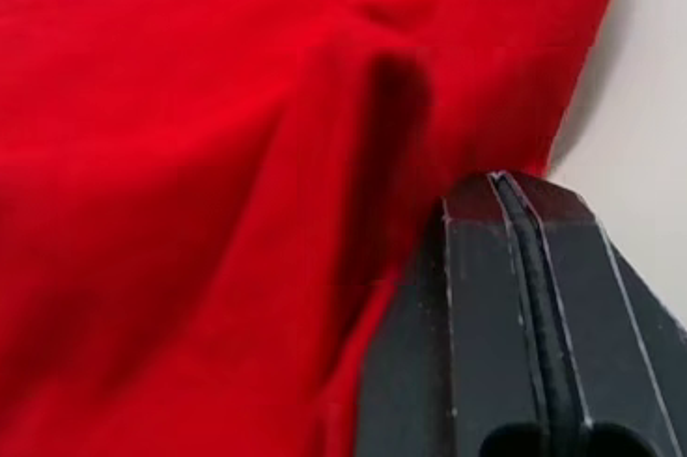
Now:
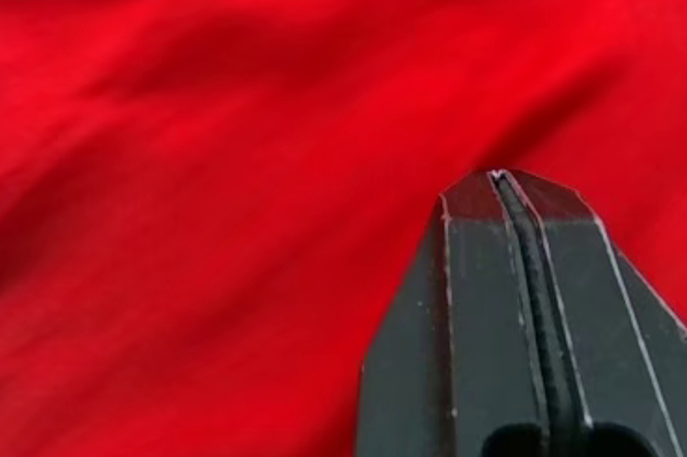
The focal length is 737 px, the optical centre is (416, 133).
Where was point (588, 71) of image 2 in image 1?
hidden
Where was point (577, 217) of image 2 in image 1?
on the gripper
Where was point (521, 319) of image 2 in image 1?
on the gripper
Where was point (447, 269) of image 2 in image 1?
on the gripper
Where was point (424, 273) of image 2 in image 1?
on the gripper
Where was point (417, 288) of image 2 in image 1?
on the gripper
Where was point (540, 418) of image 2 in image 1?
on the gripper
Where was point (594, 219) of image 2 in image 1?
on the gripper
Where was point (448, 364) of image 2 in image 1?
on the gripper
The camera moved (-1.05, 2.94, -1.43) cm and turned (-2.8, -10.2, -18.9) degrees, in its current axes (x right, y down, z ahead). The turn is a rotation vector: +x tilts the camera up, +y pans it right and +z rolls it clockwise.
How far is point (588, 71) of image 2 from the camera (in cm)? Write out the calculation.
Match in image 1: hidden, so can't triangulate
Depth by eye ≈ 12.0 cm
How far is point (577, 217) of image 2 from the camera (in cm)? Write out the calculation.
Match in image 1: it moves with the camera, so can't triangulate
Depth by eye ≈ 7.4 cm
